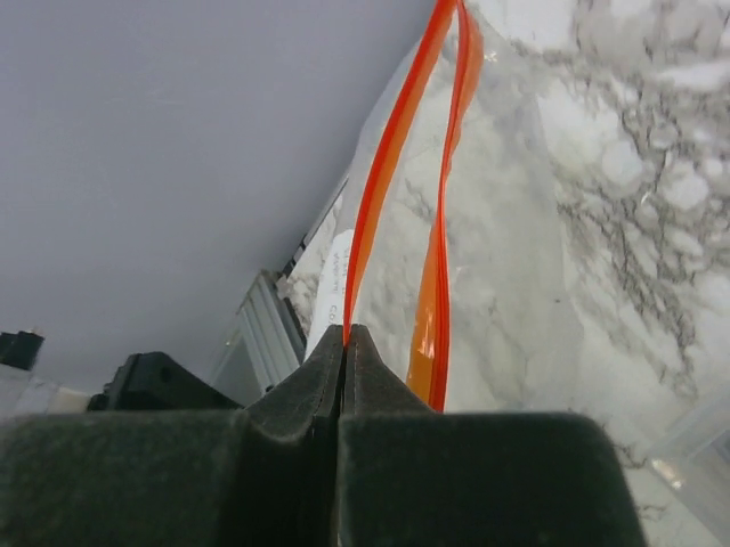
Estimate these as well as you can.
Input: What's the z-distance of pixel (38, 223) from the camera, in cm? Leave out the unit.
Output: 47
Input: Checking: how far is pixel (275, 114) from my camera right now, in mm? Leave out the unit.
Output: 498
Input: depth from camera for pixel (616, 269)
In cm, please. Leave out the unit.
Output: 29
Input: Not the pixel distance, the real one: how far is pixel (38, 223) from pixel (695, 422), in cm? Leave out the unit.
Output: 60
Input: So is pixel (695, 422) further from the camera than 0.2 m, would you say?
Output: Yes.
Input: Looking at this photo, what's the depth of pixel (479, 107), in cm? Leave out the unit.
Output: 40
